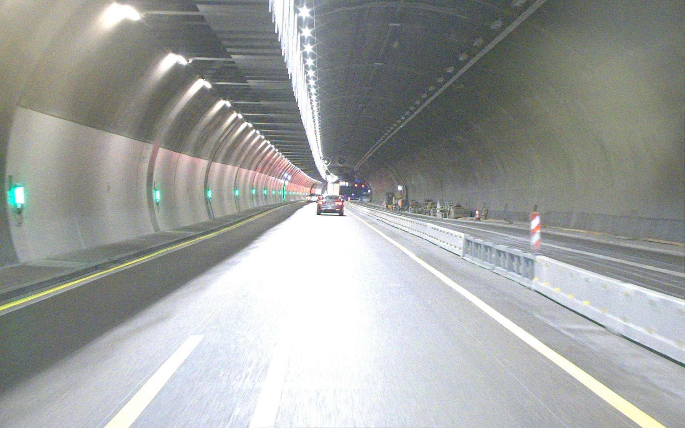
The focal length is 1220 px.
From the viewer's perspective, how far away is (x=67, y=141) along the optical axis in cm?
2722

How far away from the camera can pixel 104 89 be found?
29.0 meters

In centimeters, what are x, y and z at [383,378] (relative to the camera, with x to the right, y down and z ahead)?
(35, 137, 994)

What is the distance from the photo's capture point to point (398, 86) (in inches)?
2965

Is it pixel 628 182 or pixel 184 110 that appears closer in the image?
pixel 184 110

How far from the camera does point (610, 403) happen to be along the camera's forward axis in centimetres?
892

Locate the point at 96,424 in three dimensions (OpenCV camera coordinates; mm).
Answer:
(-1574, 1379, 7882)

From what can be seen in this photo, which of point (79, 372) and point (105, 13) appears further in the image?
point (105, 13)

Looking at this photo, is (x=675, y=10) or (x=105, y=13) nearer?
(x=105, y=13)

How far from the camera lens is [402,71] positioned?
216 feet

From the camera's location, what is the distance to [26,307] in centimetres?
1559

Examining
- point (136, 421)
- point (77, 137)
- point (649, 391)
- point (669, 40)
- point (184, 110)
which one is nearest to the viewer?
point (136, 421)

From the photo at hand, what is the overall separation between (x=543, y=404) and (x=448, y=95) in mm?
61370

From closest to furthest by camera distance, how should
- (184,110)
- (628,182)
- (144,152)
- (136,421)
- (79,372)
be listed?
(136,421) < (79,372) < (144,152) < (184,110) < (628,182)

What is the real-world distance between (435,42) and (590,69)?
12.4 metres

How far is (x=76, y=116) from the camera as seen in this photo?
2744 centimetres

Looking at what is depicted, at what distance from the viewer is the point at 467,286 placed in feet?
64.5

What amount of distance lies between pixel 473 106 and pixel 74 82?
43.8 m

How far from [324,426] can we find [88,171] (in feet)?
75.2

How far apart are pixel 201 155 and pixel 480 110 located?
21.0m

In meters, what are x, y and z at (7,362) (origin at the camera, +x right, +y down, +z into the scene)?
(-2.91, 1.33, 10.69)

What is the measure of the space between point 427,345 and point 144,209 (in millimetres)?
26782

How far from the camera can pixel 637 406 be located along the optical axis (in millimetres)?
8760
